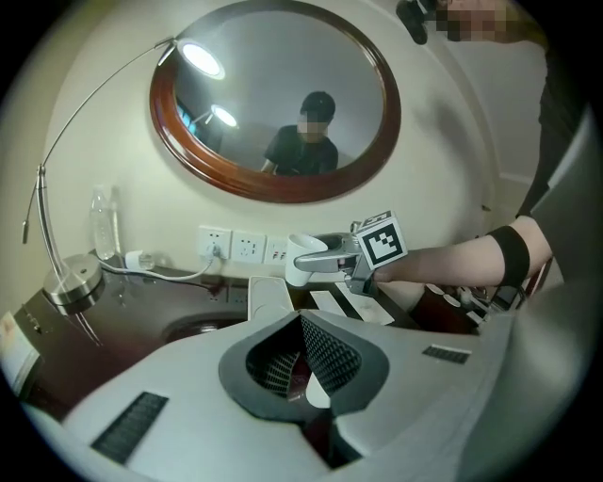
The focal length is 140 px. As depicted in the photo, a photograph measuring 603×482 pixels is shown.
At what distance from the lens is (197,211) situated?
12.93 inches

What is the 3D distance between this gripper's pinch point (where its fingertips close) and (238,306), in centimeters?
27.4

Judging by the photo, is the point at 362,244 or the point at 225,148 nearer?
the point at 362,244

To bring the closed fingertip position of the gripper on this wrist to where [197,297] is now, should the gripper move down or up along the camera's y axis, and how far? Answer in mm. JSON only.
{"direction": "down", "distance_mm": 92}

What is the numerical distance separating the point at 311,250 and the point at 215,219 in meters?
0.272

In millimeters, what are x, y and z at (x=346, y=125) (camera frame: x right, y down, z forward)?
(140, -335, 346)

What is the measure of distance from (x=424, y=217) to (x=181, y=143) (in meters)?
0.988

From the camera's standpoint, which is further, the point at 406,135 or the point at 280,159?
the point at 406,135

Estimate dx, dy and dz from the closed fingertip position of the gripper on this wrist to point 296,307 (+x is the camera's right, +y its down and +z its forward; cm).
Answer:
(-1.5, 13.1, 24.7)

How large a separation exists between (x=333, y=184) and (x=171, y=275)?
1.719ft

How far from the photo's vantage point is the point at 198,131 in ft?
0.838

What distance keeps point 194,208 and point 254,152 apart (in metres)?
0.214

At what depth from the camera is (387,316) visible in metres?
0.376

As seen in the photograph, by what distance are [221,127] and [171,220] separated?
278 millimetres

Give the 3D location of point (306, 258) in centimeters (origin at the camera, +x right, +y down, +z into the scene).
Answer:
(1.4, 3.7, 25.6)

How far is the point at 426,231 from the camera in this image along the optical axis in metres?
0.626

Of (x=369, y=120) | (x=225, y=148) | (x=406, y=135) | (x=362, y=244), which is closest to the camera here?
(x=362, y=244)

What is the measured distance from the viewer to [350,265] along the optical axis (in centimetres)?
24.1

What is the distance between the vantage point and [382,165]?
41.4 centimetres

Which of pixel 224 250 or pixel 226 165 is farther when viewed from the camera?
pixel 224 250

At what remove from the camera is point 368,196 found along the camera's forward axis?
0.453 metres

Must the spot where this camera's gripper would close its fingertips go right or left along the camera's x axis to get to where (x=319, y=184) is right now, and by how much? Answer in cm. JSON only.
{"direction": "right", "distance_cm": 4.9}

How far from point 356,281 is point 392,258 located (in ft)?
0.253

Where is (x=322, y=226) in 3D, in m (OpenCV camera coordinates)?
(0.074, -0.037, 0.442)

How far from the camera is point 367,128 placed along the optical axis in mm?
364

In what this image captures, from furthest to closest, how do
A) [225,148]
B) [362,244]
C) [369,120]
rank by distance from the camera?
[369,120] → [225,148] → [362,244]

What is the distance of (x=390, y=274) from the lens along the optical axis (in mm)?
248
